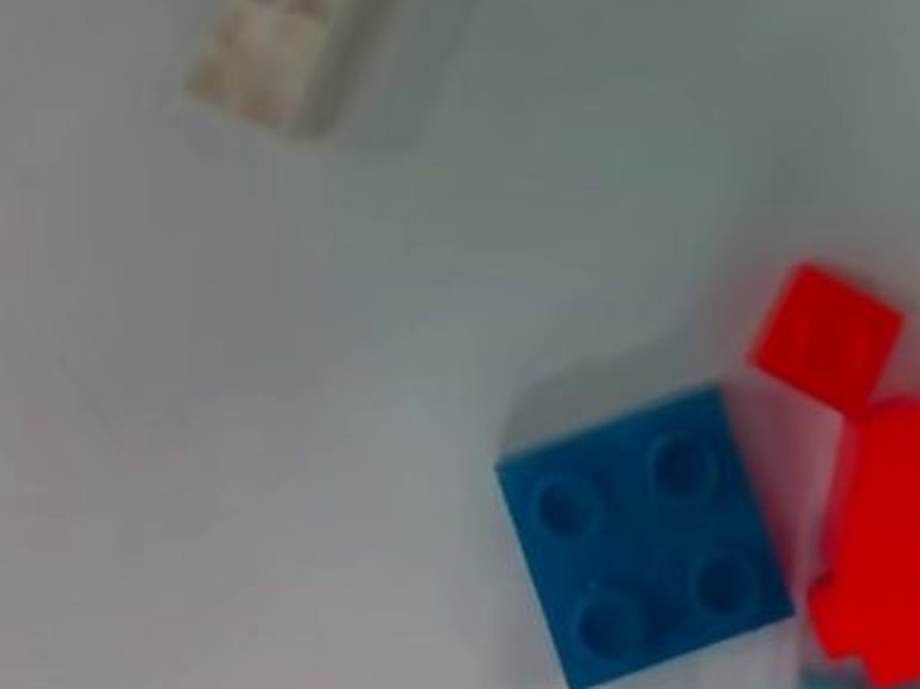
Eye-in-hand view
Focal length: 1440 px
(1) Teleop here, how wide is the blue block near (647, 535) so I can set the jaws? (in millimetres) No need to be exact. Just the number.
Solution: 30
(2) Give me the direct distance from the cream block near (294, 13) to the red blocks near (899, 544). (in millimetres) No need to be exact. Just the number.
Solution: 104
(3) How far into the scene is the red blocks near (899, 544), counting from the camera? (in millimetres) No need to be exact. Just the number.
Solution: 182
